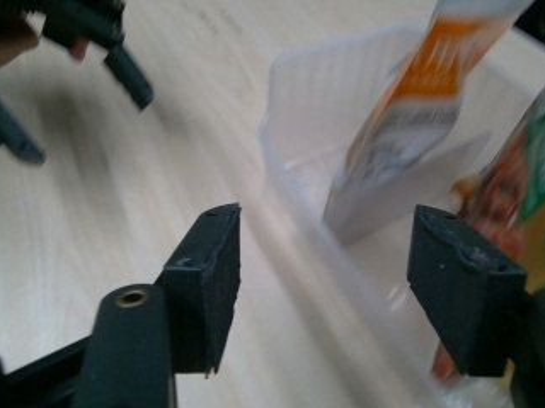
- the spot at pixel (370, 77) z-depth: 11 in.
- the spot at pixel (273, 189) distance from viewpoint: 11 in.
- distance between the spot at pixel (183, 301) and the spot at pixel (234, 366): 6 in.
- dist the spot at pixel (273, 189) to the spot at pixel (482, 257): 8 in.
- the spot at pixel (370, 77) → the spot at pixel (82, 102) length: 10 in.
